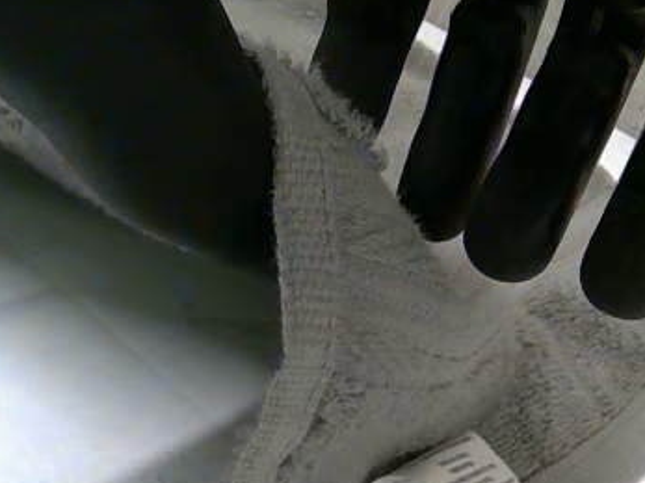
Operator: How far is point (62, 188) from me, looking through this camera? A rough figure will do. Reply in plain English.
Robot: About 24 centimetres.
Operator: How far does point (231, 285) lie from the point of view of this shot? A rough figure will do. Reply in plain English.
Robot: 22 centimetres from the camera.
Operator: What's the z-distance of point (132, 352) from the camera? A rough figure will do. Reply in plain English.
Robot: About 19 centimetres.
